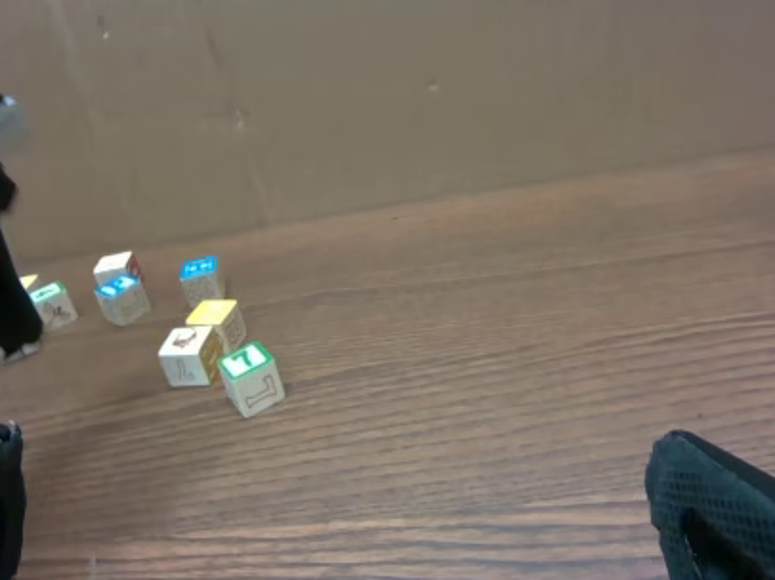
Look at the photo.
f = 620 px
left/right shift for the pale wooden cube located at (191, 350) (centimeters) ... left by 11.0
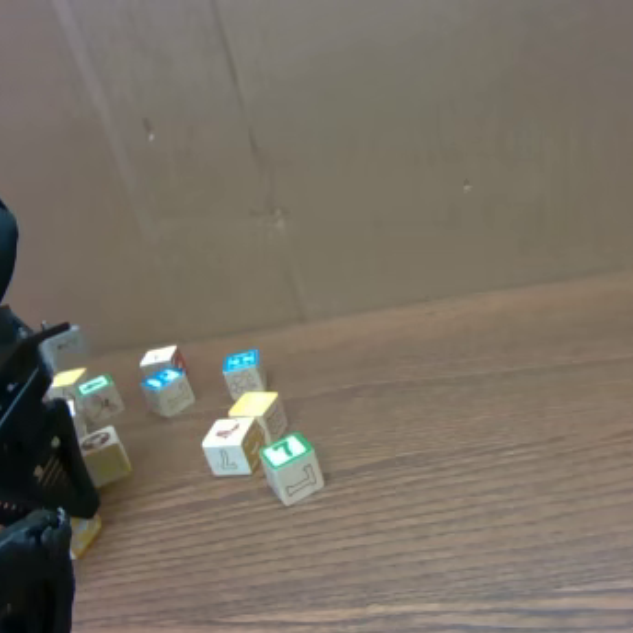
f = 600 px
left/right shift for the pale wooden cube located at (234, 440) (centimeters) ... left by 11.0
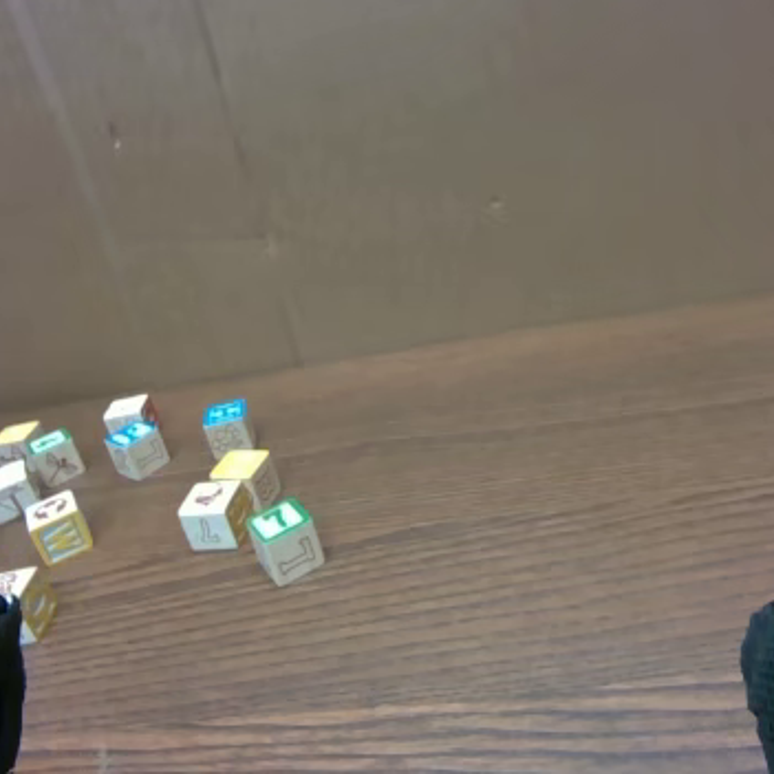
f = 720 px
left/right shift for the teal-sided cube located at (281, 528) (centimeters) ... left by 6.7
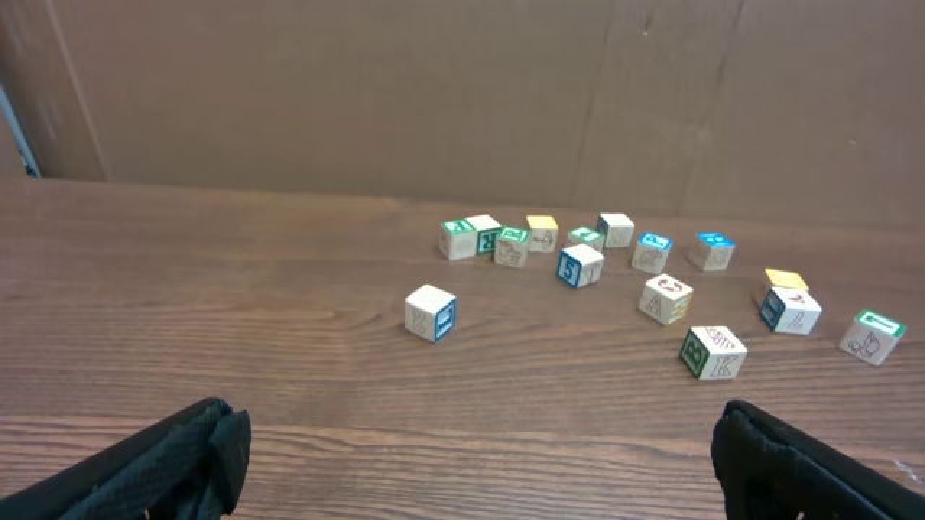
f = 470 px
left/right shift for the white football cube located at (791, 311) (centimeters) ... right by 28.3
